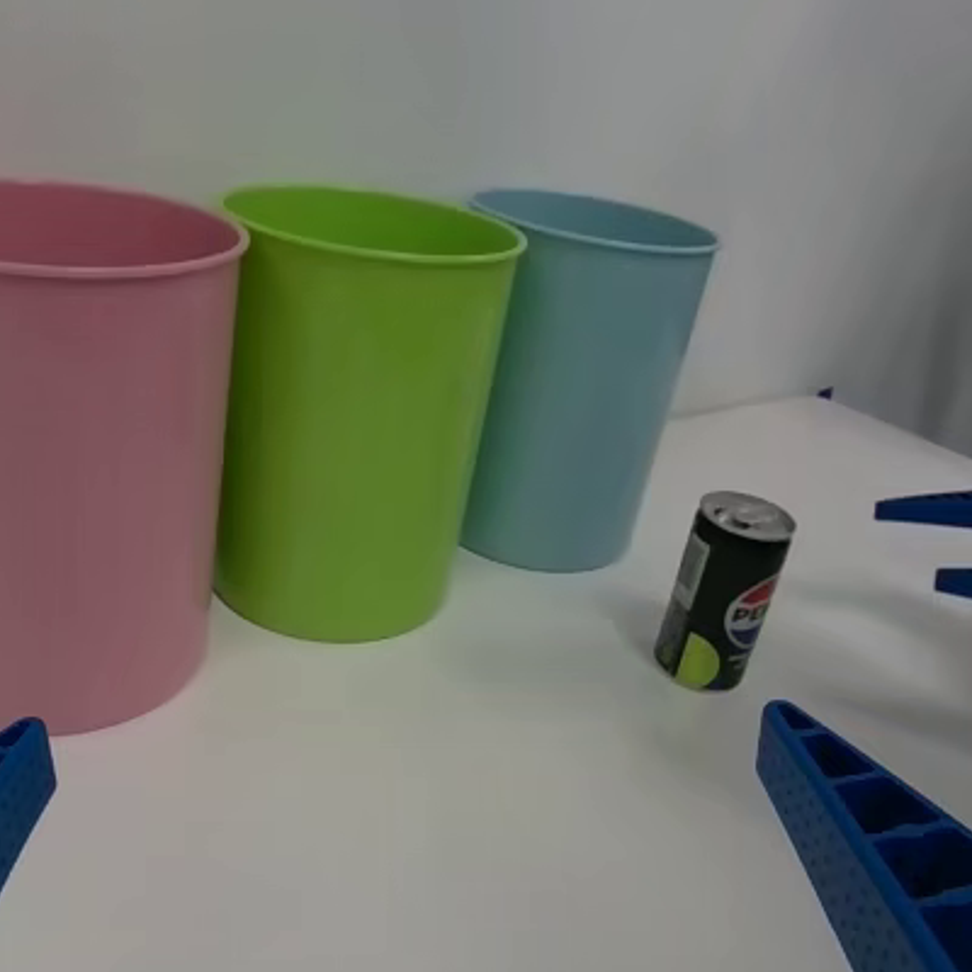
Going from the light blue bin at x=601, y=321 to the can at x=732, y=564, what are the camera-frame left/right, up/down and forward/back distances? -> 55 millimeters to the right, 135 millimeters down, 64 millimeters back.
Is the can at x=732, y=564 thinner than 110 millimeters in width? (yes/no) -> Yes.
